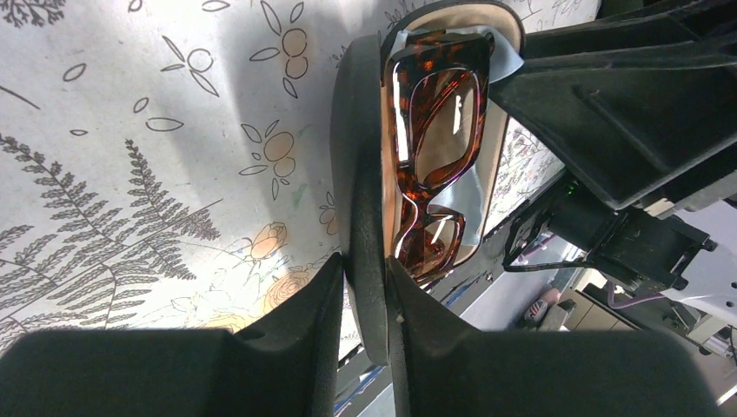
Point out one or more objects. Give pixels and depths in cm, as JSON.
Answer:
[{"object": "case", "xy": [355, 156], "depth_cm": 10.8}]

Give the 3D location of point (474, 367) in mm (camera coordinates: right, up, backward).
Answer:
(11, -16, -38)

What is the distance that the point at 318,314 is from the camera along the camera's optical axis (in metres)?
0.087

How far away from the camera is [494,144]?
7.04 inches

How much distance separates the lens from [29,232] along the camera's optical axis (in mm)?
97

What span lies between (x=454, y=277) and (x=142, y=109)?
31.7 cm

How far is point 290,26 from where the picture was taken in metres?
0.117

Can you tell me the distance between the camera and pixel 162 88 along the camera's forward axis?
0.332ft

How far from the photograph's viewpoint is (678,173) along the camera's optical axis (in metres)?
0.144

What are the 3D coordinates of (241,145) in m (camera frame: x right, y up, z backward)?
(-0.044, 0.023, -0.127)

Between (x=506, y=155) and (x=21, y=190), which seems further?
(x=506, y=155)

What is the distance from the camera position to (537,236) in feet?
1.548

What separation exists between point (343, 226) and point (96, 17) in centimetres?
8.3

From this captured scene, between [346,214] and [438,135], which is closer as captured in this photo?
[346,214]

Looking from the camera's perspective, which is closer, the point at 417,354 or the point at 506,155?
the point at 417,354

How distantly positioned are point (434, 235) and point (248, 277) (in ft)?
0.294

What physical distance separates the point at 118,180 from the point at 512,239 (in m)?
0.396

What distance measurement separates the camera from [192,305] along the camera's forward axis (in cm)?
14.9
